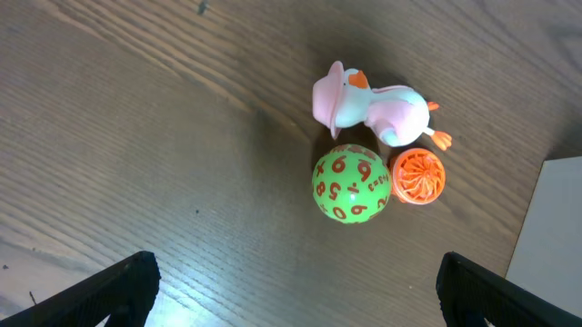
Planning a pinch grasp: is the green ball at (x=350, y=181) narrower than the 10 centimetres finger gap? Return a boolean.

True

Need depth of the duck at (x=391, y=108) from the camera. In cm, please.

It's roughly 25.0 centimetres from the lens.

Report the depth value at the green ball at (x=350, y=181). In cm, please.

Approximately 22.0 centimetres.

